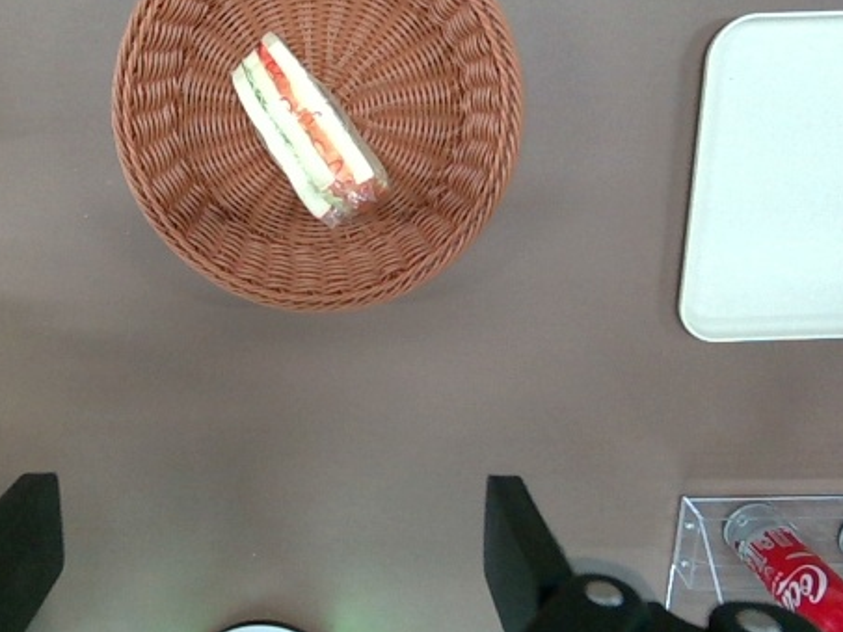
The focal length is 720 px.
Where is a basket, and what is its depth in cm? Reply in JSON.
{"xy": [200, 23], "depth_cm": 53.4}
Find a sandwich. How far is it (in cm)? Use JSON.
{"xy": [307, 129], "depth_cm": 47.7}
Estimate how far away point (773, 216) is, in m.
0.585
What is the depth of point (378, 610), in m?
0.704
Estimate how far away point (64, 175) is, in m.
0.584
